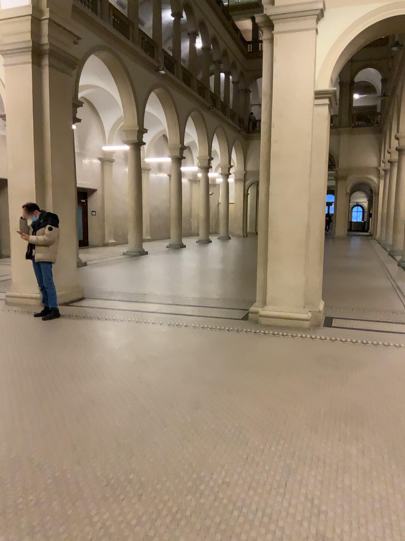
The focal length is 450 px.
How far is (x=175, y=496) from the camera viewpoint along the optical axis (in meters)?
2.47

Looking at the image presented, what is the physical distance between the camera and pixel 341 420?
339cm

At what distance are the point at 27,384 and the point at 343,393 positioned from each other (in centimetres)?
280

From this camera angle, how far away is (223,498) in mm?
2455

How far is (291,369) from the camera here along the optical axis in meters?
4.48

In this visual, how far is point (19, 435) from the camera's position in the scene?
3.11 metres

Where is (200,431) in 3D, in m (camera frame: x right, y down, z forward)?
(-0.01, 1.19, 3.21)

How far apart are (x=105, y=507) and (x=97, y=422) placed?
986 mm

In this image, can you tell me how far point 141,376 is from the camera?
4.27 metres

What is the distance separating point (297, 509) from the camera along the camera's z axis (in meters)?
2.37

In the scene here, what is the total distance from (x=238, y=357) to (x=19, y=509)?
2875 millimetres

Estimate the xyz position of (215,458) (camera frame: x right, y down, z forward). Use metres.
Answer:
(0.09, 1.23, 2.85)

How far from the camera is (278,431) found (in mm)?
3215

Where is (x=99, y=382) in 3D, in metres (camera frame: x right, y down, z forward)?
(-0.94, 1.08, 4.09)

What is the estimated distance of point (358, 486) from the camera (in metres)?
2.58
